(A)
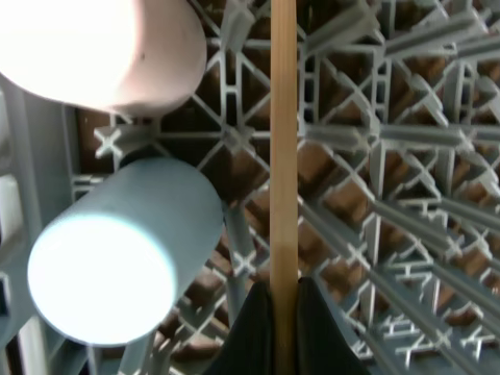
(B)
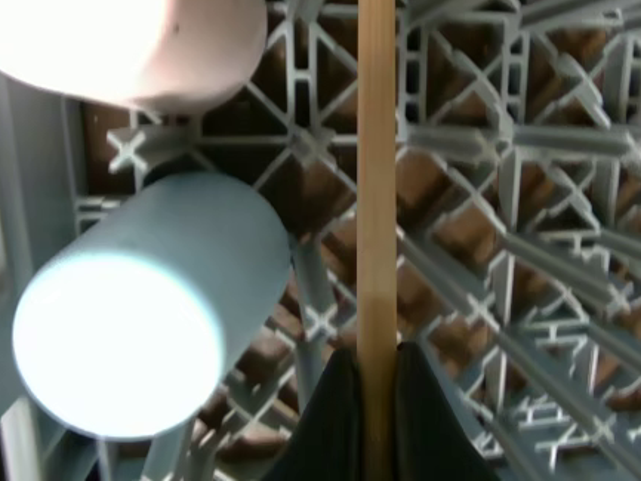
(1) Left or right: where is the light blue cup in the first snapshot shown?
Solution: Left.
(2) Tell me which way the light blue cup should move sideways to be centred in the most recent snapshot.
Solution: Right.
